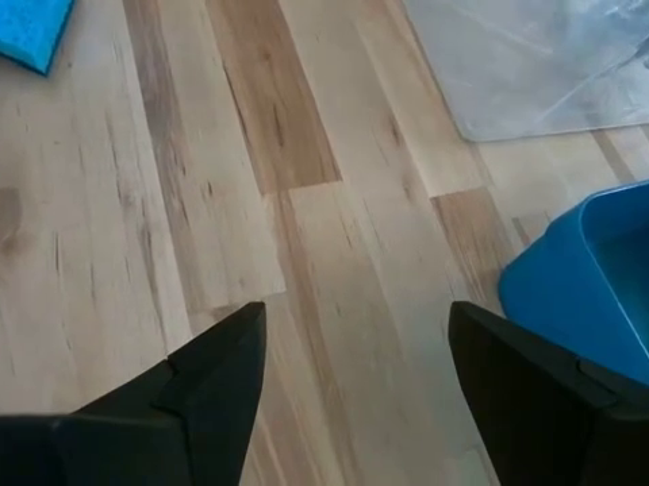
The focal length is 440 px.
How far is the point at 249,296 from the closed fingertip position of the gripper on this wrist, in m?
0.094

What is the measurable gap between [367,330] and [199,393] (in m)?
0.142

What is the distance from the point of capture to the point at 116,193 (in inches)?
7.75

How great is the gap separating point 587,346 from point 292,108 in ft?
0.582

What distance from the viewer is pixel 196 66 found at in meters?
0.233

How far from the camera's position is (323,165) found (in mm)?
228

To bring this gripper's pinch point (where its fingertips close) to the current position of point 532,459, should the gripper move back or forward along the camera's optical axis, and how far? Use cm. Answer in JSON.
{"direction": "back", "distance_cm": 3.7}

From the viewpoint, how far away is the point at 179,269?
0.623 feet

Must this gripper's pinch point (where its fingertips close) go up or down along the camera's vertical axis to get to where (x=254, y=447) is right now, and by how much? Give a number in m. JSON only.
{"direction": "down", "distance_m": 0.061}

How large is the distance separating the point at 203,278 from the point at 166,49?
0.130 meters

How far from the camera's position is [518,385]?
0.248ft

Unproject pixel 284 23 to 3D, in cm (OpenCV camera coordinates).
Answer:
(-2.4, -13.0, 25.9)

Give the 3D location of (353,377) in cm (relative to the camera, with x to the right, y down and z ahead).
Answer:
(1.3, 5.8, 18.9)

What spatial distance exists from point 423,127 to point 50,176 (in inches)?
7.55

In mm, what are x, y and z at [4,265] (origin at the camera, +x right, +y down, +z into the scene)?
(-128, 9, 174)

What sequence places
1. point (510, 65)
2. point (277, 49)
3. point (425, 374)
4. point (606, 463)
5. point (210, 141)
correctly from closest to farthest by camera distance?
point (606, 463) < point (425, 374) < point (210, 141) < point (277, 49) < point (510, 65)

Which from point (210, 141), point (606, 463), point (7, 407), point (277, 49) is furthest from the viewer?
point (277, 49)

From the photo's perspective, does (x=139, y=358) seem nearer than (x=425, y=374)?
Yes

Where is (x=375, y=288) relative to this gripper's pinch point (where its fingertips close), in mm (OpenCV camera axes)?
(14, 3, 98)

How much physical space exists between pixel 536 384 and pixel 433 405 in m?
0.131

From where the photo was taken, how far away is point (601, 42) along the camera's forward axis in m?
0.252

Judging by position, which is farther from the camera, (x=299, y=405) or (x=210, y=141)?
(x=210, y=141)

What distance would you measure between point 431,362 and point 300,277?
71 millimetres

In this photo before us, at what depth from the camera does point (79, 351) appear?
16.9 cm

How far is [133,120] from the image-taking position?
21.2 centimetres

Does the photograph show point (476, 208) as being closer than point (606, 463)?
No

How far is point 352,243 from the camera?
0.214 metres
